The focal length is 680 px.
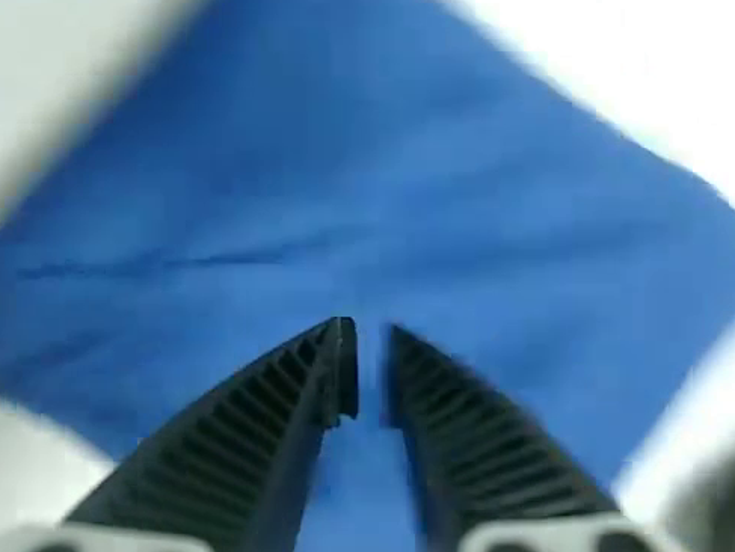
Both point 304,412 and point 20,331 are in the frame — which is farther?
point 20,331

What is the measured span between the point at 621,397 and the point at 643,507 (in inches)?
1.41

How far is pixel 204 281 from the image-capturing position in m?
0.185

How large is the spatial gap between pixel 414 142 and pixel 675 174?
2.96 inches

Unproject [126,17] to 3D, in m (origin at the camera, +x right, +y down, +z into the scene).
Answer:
(-0.062, -0.066, 0.173)

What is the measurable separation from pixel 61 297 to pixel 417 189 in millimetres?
98

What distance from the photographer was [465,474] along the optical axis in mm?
91

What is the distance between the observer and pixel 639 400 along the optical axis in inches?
8.03

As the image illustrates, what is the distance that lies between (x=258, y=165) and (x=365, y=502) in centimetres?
10.1

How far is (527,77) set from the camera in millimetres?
183

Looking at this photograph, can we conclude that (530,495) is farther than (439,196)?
No

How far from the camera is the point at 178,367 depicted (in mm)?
188

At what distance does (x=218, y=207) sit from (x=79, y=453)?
3.07 inches

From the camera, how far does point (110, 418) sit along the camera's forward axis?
18.9 centimetres

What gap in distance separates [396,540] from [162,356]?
0.086 meters

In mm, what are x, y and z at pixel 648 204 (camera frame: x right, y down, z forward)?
(79, -20, 193)

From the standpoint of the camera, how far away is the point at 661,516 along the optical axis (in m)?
0.212

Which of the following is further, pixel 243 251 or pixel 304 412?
pixel 243 251

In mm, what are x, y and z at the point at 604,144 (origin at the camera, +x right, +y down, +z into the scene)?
(66, -37, 189)

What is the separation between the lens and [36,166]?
0.177m

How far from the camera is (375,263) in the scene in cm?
18.8
